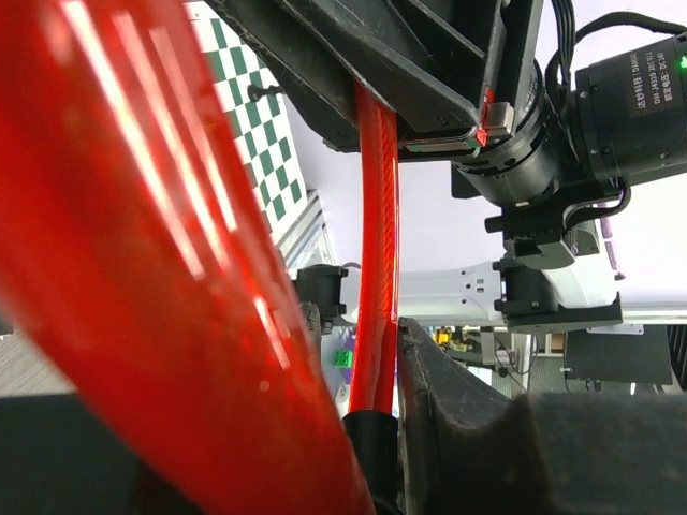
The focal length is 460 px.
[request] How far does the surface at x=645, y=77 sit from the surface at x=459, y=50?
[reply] The Euclidean distance from the surface at x=459, y=50 to the surface at x=645, y=77 measures 4.3 inches.
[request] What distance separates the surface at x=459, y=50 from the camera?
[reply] From the viewpoint of this photo, the surface at x=459, y=50 is 5.7 inches away.
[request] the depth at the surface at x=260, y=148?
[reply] By my estimate, the surface at x=260, y=148 is 28.0 inches from the camera.
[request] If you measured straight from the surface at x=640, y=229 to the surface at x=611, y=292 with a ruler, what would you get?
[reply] The direct distance between the surface at x=640, y=229 and the surface at x=611, y=292 works out to 17.8 inches.
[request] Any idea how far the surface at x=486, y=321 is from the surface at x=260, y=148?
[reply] The Euclidean distance from the surface at x=486, y=321 to the surface at x=260, y=148 measures 16.5 inches.
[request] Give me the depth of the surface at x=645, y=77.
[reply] The image puts the surface at x=645, y=77 at a depth of 7.6 inches.
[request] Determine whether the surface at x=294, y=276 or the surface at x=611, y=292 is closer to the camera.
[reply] Between the surface at x=294, y=276 and the surface at x=611, y=292, the one that comes first in depth is the surface at x=611, y=292.
